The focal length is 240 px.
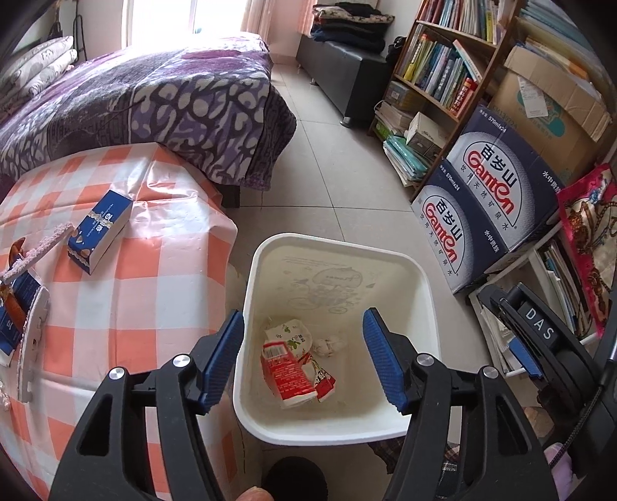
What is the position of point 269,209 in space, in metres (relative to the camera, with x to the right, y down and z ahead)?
(-0.094, -0.126, 0.644)

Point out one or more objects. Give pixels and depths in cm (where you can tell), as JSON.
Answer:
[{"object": "white bin", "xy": [420, 278], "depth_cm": 28.7}, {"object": "crumpled tissue ball", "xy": [328, 344], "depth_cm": 43.8}, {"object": "small red packet", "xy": [322, 380], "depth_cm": 38.0}, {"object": "blue box", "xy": [100, 231], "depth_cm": 20.0}, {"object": "red carton", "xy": [287, 372]}, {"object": "worktop", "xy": [154, 270], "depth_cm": 21.5}]

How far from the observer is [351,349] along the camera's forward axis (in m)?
0.45

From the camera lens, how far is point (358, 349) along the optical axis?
1.392 feet

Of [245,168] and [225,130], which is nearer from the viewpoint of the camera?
[225,130]

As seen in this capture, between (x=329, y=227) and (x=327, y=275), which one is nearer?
(x=327, y=275)

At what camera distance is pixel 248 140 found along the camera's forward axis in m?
0.40

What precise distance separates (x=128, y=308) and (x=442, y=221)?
780mm

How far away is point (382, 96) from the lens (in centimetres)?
87.8

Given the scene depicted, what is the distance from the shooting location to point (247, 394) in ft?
0.60

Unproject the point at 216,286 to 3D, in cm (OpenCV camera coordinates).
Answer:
(-9.4, 3.3, 24.2)

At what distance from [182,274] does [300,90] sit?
1528 millimetres

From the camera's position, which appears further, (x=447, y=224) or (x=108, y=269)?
(x=447, y=224)

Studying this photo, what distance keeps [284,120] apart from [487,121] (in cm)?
54.8

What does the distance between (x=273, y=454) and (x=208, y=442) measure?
0.28 meters

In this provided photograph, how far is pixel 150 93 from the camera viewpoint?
30.1 centimetres

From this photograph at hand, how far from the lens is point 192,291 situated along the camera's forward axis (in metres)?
0.21

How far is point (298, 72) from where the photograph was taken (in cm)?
159.1
